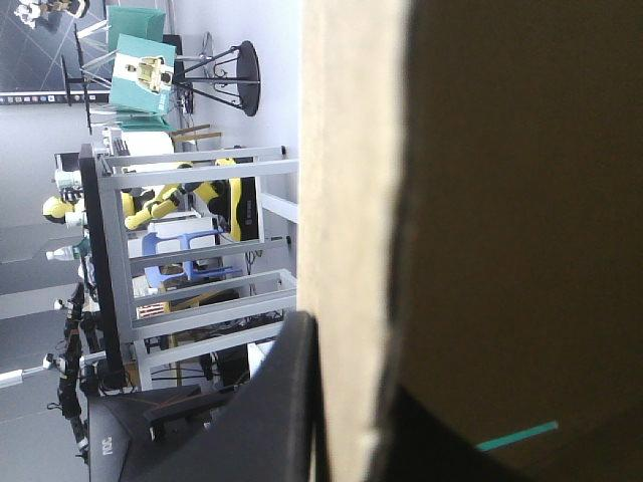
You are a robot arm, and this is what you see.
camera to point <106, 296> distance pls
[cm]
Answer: 196.5
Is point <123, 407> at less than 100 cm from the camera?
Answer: no
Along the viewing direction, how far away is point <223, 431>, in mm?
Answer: 70
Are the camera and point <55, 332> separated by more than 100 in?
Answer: yes
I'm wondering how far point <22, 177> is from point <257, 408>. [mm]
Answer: 6055
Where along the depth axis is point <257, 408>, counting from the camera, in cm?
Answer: 7.6
